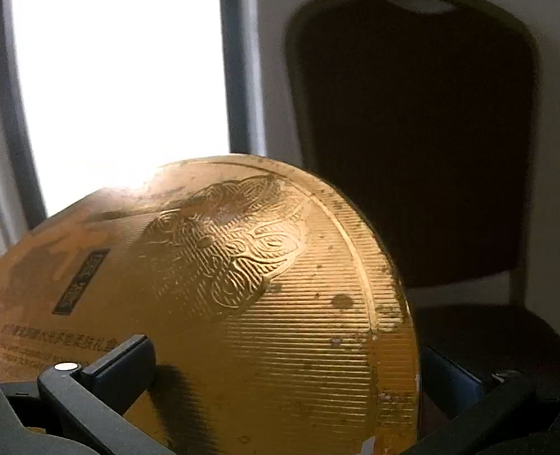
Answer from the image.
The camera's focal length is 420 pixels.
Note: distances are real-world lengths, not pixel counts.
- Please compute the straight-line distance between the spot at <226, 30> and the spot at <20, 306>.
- Roughly 61.3 cm.
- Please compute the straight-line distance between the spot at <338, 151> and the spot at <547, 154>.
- Roughly 40.8 cm.
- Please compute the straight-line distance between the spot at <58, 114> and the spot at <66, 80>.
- Roughly 7.1 cm.
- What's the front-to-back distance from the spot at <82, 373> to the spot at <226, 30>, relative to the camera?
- Roughly 57.4 cm.
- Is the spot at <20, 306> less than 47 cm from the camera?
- Yes.
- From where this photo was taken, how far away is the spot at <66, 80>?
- Roughly 70.0 cm.
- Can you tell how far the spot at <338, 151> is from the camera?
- Roughly 58.6 cm.
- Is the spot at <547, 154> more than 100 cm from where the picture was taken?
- No.
